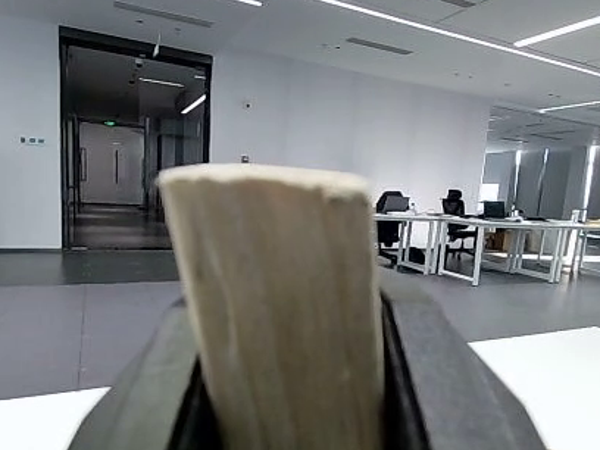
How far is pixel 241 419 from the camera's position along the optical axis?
0.202ft

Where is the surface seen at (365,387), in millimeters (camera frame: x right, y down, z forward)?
(9, 23, 59)

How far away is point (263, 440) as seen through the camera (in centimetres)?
6.2

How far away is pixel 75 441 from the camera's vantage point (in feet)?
0.183

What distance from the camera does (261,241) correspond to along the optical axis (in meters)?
0.057

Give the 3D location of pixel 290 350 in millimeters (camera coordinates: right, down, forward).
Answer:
(-1, 17, 59)

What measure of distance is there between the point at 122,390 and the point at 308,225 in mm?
33

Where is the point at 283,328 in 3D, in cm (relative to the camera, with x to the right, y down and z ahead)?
(-0.2, 1.4, 5.8)

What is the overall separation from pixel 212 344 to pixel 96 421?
0.67 inches

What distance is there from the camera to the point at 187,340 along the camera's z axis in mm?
66

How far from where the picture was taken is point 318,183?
5.7 cm

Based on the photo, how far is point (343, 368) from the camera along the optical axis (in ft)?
0.193

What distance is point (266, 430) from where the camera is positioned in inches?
2.42

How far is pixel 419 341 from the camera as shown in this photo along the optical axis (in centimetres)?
6.1
